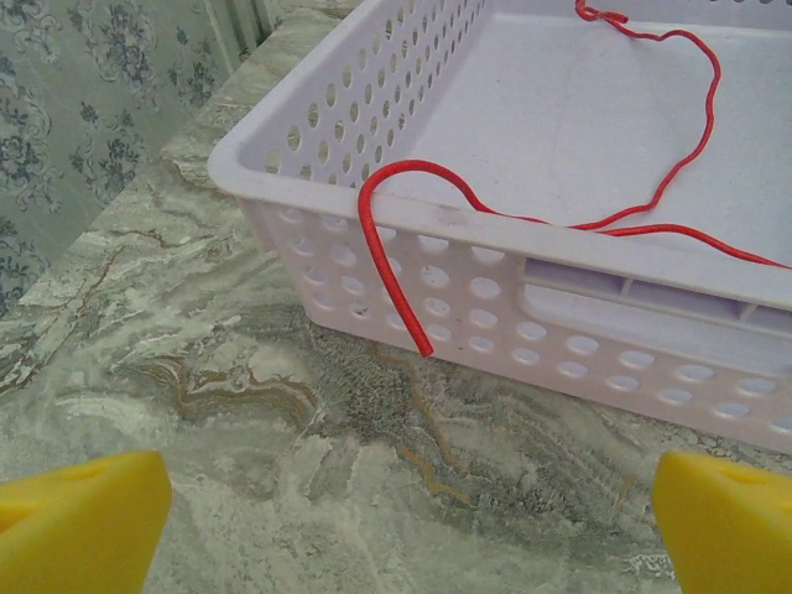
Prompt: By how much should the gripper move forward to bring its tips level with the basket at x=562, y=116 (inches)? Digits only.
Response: 9.0

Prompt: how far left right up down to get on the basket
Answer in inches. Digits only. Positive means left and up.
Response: -3.5, 1.8

